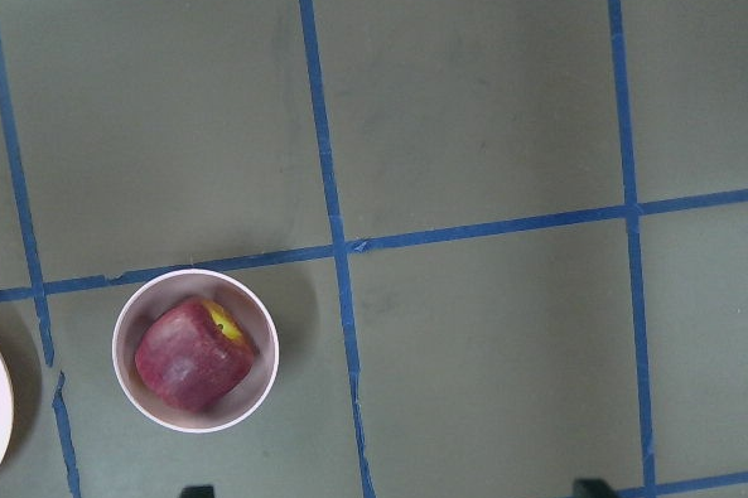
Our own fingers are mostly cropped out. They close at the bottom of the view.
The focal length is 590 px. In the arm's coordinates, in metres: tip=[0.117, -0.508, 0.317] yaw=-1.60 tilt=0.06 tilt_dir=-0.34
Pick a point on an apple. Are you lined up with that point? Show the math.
Apple: at (194, 353)
Going straight down, the gripper lands at: (358, 339)
Error right in the picture ≈ -0.117 m
Error up in the picture ≈ 0.002 m
Picture right, in the arm's axes = (cos(yaw), sin(yaw)) = (cos(-1.60), sin(-1.60)) = (-0.029, -1.000)
Picture up, in the arm's axes = (-sin(yaw), cos(yaw)) = (1.000, -0.029)
Move = error right * picture right + error up * picture up = -0.117 * (-0.029, -1.000) + 0.002 * (1.000, -0.029) = (0.005, 0.117) m
Target = tip + move = (0.117, -0.508) + (0.005, 0.117) = (0.122, -0.391) m
Length of the move = sqrt(0.005^2 + 0.117^2) = 0.117 m
Lined up (within 0.02 m)? 0.117 >= 0.02, so no
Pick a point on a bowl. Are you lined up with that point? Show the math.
Bowl: at (165, 290)
Going straight down, the gripper lands at: (358, 339)
Error right in the picture ≈ -0.144 m
Error up in the picture ≈ 0.045 m
Picture right, in the arm's axes = (cos(yaw), sin(yaw)) = (cos(-1.60), sin(-1.60)) = (-0.029, -1.000)
Picture up, in the arm's axes = (-sin(yaw), cos(yaw)) = (1.000, -0.029)
Move = error right * picture right + error up * picture up = -0.144 * (-0.029, -1.000) + 0.045 * (1.000, -0.029) = (0.049, 0.143) m
Target = tip + move = (0.117, -0.508) + (0.049, 0.143) = (0.166, -0.365) m
Length of the move = sqrt(0.049^2 + 0.143^2) = 0.151 m
Lined up (within 0.02 m)? 0.151 >= 0.02, so no
